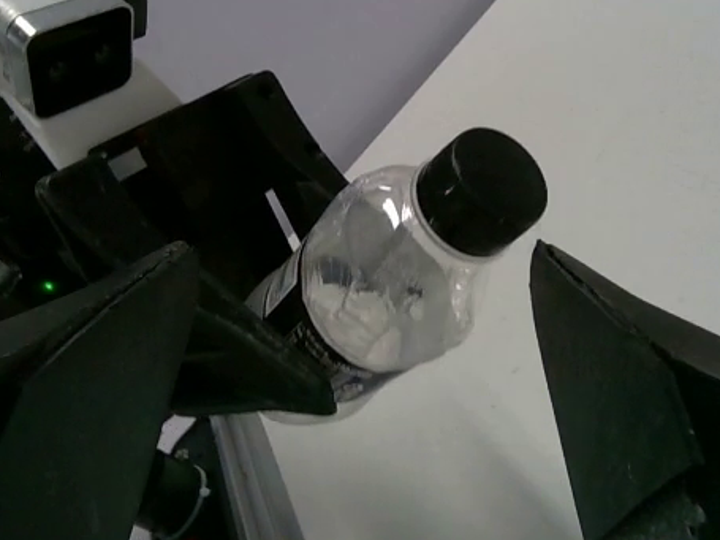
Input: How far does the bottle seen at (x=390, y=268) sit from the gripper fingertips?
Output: 0.024 m.
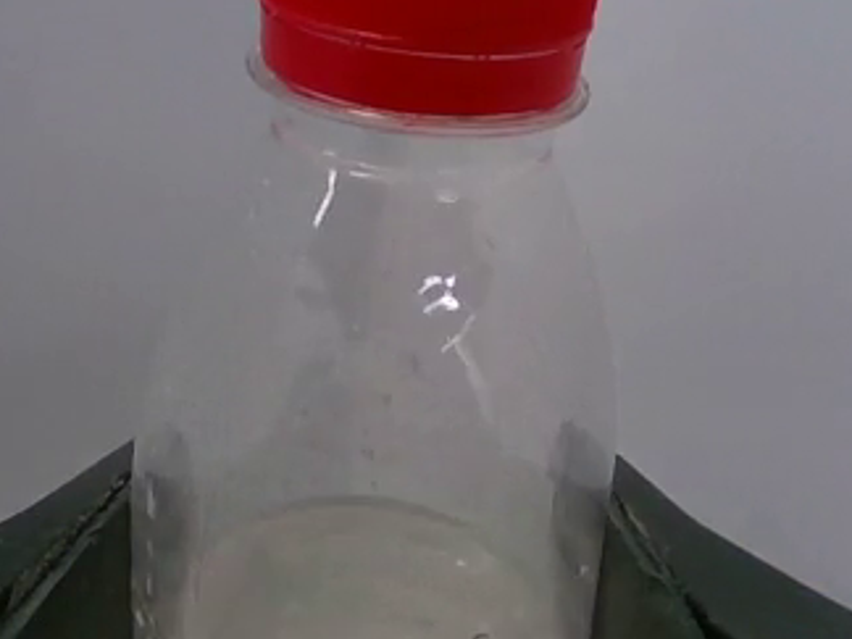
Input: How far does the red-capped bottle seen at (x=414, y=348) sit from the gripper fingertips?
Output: 0.059 m.
